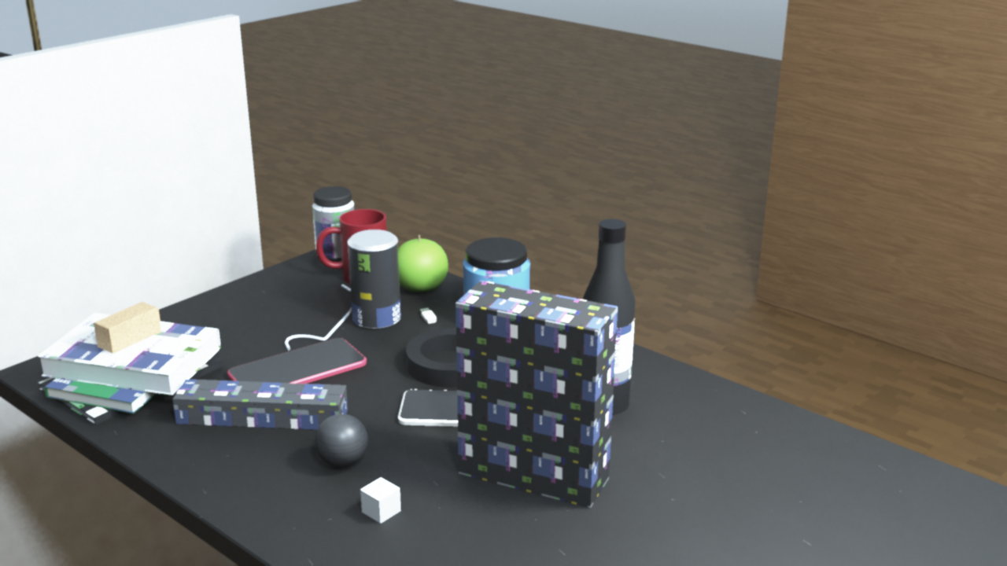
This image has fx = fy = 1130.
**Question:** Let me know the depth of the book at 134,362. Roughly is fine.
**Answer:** About 1.3 m

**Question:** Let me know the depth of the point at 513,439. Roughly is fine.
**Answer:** About 1.2 m

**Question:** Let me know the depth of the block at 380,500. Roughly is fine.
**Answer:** About 1.1 m

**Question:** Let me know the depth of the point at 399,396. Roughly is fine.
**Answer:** About 1.4 m

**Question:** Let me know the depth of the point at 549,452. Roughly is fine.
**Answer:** About 1.2 m

